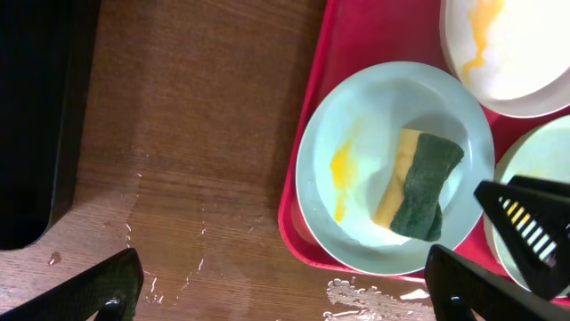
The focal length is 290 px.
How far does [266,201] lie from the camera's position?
256mm

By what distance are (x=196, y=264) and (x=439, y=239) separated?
0.759 ft

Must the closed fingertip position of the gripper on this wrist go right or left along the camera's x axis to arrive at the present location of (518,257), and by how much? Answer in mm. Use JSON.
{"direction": "right", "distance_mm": 159}

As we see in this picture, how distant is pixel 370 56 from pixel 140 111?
20.2 cm

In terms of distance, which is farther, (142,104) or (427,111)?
(427,111)

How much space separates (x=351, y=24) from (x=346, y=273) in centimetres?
22.8

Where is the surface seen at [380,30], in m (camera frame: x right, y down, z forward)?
(0.085, -0.116, 0.257)

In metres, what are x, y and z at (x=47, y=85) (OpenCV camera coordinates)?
(-0.158, -0.051, 0.190)

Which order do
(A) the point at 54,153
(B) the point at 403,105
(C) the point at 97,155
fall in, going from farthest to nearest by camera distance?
(B) the point at 403,105, (C) the point at 97,155, (A) the point at 54,153

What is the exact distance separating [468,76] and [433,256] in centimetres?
24.5

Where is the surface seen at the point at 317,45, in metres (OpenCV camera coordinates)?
(0.027, -0.097, 0.243)

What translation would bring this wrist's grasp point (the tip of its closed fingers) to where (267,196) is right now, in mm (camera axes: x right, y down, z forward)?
(-15, -3, 161)

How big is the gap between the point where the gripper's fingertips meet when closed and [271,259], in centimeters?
17.6

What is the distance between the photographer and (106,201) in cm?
23.3

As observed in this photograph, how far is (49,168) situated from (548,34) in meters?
0.444

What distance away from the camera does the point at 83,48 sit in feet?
0.645

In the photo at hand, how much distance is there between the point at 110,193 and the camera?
233mm

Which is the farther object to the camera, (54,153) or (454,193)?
(454,193)

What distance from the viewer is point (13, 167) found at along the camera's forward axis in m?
0.191

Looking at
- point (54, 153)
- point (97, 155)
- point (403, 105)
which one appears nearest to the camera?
point (54, 153)

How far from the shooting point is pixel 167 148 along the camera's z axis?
23.7 centimetres

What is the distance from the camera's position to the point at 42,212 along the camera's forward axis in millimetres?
192

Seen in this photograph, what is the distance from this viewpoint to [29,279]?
9.02 inches

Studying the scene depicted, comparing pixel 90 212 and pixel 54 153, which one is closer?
pixel 54 153

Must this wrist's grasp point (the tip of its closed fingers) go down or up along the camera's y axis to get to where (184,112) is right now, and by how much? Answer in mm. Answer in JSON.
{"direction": "up", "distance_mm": 73}

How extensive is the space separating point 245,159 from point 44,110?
14.3 centimetres

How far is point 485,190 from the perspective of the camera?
218 mm
